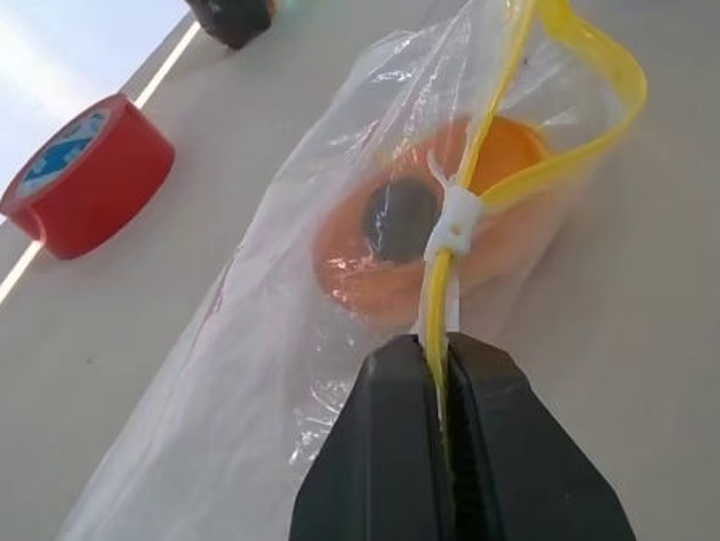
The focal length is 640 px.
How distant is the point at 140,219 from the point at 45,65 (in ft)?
1.404

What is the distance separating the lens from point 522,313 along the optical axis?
0.163 metres

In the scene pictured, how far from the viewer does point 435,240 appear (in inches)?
4.11

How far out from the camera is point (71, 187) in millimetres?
375

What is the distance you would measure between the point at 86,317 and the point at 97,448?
0.111 m

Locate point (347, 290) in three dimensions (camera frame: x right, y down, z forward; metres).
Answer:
(-0.004, 0.006, 0.177)

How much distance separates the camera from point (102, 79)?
741mm

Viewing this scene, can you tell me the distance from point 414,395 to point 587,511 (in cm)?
2.3

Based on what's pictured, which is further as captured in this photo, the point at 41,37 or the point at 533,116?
the point at 41,37

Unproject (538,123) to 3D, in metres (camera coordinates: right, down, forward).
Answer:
(0.052, -0.042, 0.185)

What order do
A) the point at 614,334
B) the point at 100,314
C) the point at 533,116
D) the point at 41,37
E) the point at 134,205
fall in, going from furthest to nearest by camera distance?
the point at 41,37
the point at 134,205
the point at 100,314
the point at 533,116
the point at 614,334

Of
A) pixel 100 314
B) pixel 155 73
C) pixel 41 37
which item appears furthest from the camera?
pixel 41 37

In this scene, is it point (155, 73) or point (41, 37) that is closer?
point (155, 73)

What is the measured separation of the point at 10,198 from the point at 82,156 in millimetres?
68

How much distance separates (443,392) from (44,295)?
0.361 m

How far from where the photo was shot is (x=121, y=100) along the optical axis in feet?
1.349

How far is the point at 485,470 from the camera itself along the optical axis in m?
0.065

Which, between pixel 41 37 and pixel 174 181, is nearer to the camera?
pixel 174 181

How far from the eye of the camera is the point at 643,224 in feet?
0.531

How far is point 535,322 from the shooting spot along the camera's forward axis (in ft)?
0.522

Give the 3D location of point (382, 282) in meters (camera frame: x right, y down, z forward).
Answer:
(0.006, 0.003, 0.170)

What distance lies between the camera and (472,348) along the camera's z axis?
0.088 meters
